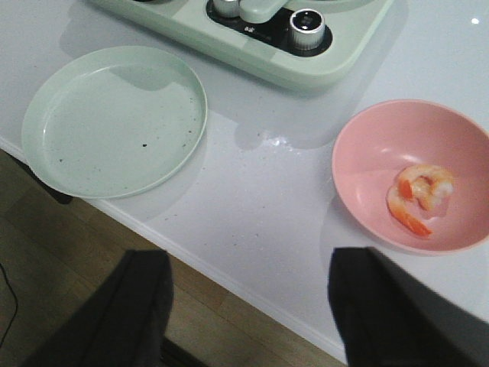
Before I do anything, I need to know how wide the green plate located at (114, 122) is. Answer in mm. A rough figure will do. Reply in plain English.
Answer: I'd say 182 millimetres.
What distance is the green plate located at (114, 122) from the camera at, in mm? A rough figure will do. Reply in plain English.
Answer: 396 millimetres, roughly.
